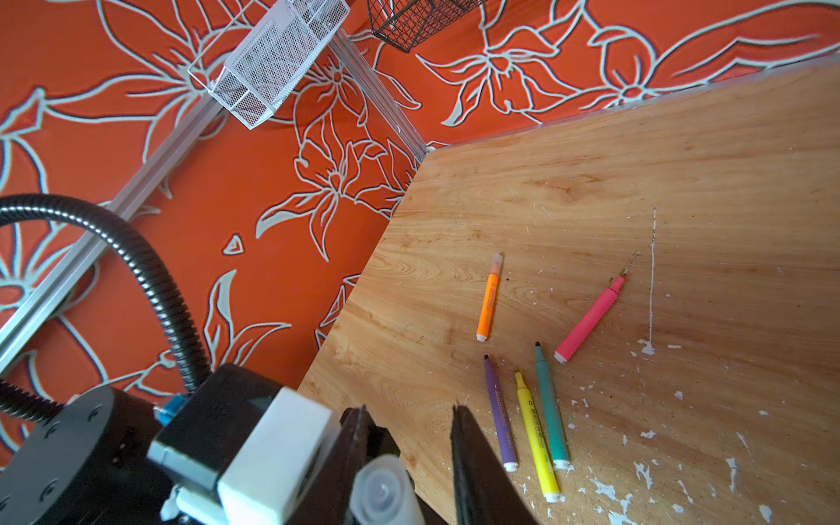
Prompt: I'm teleoperating. How do I nudge the gripper in its own frame to get to the yellow pen at (549, 487)? I need it in mm. A rough figure will do.
Response: Expressed in the hand's own frame, the displacement to the yellow pen at (549, 487) is 139 millimeters right, 233 millimeters down and 97 millimeters forward.

Prompt: Which way is the pen cap at (383, 500) from the fingertips, left or right, and how far? I need it in mm. A rough figure will do.
Response: In the left-right direction, the pen cap at (383, 500) is displaced from the claw by 6 millimeters left.

Prompt: Is the orange pen at (482, 332) less than 730 millimeters from the gripper's fingertips?
Response: yes

